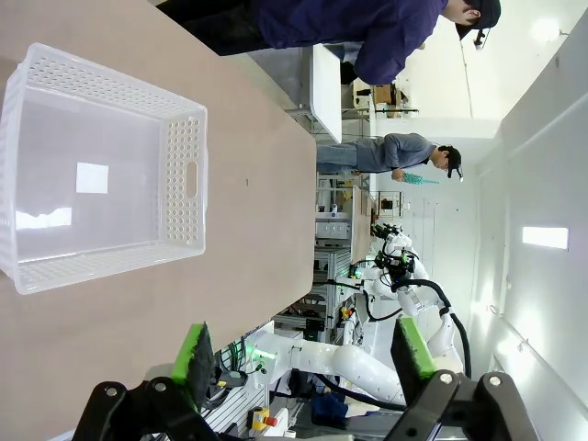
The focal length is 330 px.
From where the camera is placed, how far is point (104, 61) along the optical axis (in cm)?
34.0

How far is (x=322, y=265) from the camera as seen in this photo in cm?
277.1

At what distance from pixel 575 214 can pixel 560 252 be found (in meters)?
0.417

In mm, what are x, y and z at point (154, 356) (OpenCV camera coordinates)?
(-213, 200, 453)

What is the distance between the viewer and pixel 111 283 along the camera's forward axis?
1.256 feet

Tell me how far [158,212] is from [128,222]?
64 millimetres

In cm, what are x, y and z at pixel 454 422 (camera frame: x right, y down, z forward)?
(5.4, 6.6, 8.9)

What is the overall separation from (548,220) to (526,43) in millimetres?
2179

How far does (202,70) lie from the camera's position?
0.543 metres

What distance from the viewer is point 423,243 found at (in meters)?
4.678

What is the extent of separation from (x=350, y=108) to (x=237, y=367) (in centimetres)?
348.6

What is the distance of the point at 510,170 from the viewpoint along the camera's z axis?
3605mm

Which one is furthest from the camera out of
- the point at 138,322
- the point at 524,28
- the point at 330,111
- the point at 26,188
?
the point at 524,28

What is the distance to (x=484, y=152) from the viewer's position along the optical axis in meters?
4.149

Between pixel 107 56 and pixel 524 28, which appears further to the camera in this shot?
pixel 524 28

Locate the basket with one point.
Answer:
[185, 179]

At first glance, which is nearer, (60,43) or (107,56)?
(60,43)

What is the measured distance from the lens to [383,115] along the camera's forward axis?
432.5 cm
